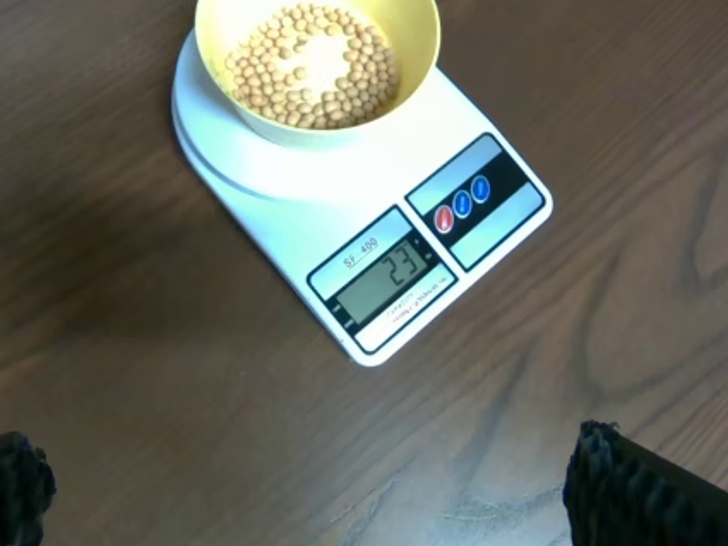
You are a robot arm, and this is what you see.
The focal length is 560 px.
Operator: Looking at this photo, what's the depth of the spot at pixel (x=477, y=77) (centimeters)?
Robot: 36.7 centimeters.
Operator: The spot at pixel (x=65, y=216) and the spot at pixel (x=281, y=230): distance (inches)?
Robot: 5.1 inches.
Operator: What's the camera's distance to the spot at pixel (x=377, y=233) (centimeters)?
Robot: 31.0 centimeters.
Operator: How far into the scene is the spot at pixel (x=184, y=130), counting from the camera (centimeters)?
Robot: 30.2 centimeters.
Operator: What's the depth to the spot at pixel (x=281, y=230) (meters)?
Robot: 0.302 meters.
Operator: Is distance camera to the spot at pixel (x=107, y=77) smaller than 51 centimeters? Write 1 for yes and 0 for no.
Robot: 1
